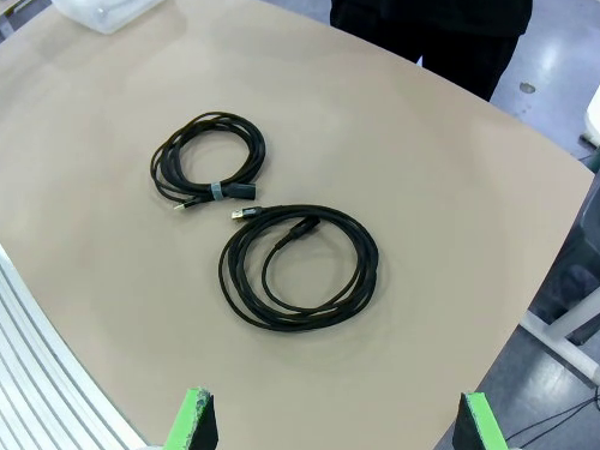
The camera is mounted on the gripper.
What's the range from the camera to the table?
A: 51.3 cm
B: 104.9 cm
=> A
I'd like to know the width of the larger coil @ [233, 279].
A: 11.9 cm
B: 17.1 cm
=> B
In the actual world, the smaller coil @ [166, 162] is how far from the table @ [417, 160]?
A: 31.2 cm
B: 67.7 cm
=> A
